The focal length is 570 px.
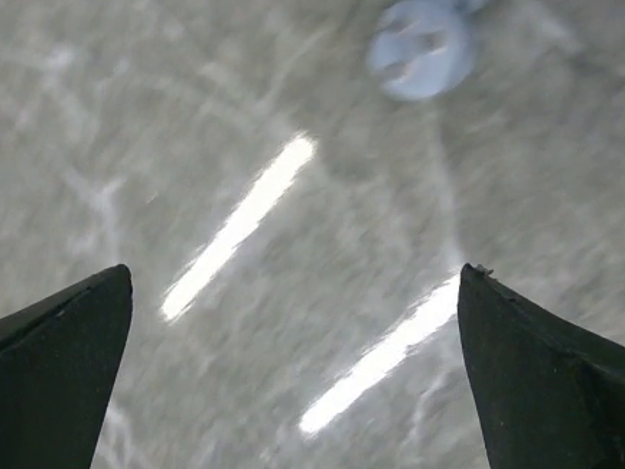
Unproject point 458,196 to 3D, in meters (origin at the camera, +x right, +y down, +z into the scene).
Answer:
(0.064, -0.017, 0.249)

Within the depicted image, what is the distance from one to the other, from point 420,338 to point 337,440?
8.1cm

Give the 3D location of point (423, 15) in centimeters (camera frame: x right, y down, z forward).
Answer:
(4.0, -7.9, 20.0)

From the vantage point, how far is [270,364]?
304 millimetres

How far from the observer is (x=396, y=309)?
276 mm

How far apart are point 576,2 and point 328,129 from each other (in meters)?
0.110

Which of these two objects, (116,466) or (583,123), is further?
(116,466)

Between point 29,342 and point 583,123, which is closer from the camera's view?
point 29,342

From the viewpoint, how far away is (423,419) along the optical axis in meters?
0.296

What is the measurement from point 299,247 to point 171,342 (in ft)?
0.316

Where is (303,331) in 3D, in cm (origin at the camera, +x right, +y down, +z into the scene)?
(-0.4, 4.9, 29.2)

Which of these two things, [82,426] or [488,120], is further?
[488,120]

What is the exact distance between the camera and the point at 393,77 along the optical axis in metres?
0.214

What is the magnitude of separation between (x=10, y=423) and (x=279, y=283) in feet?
0.635

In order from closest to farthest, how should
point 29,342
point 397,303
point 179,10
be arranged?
point 29,342, point 179,10, point 397,303

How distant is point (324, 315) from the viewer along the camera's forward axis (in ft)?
0.937

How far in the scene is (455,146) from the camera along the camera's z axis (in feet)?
0.792

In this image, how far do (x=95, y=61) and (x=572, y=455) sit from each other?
0.252 meters

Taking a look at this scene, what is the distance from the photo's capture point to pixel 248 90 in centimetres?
25.1

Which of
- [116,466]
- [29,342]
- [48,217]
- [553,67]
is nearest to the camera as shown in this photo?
[29,342]

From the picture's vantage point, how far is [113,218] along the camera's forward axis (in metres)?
0.291

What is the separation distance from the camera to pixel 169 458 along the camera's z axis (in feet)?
1.132
